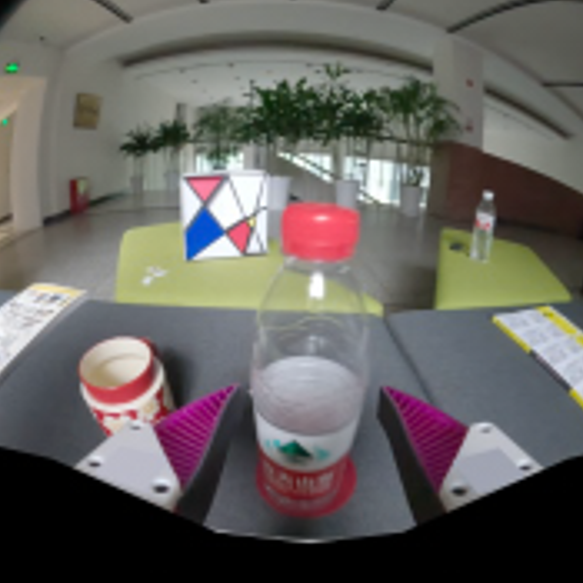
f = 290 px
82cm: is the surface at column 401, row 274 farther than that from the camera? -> Yes.
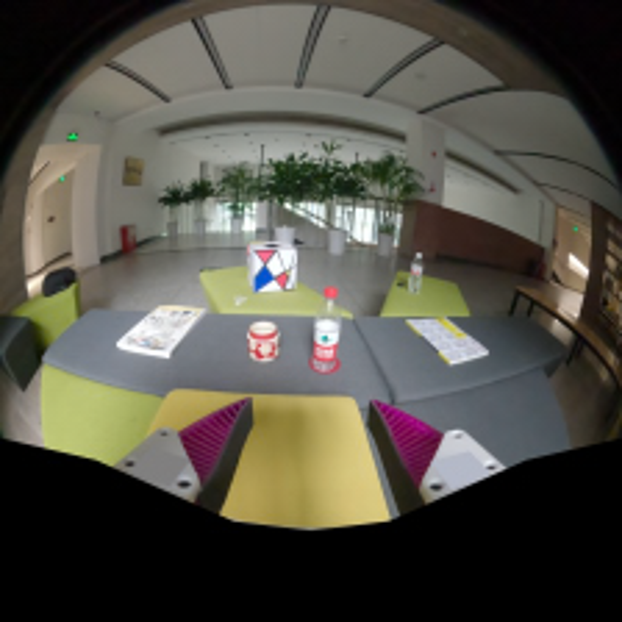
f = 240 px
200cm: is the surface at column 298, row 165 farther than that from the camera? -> Yes.
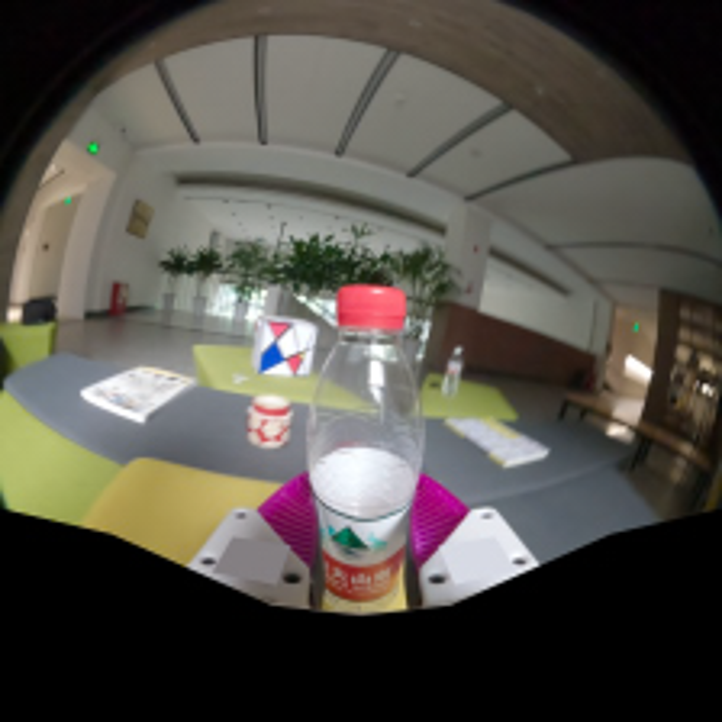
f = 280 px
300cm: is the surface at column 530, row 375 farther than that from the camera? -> Yes.
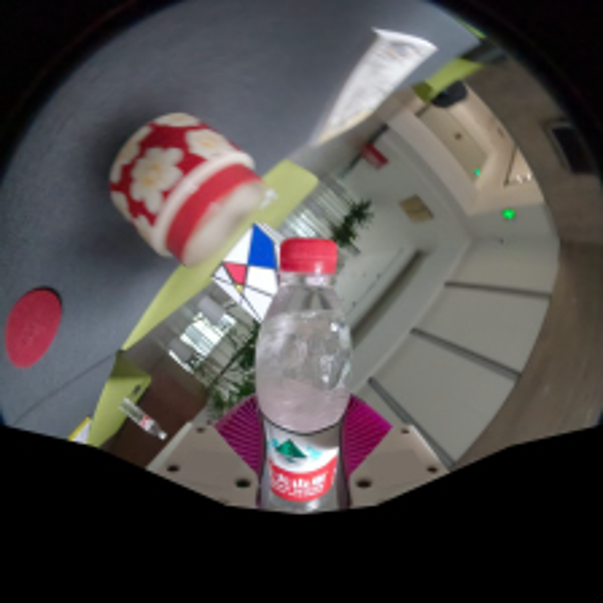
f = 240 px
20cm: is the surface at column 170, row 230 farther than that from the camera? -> No.
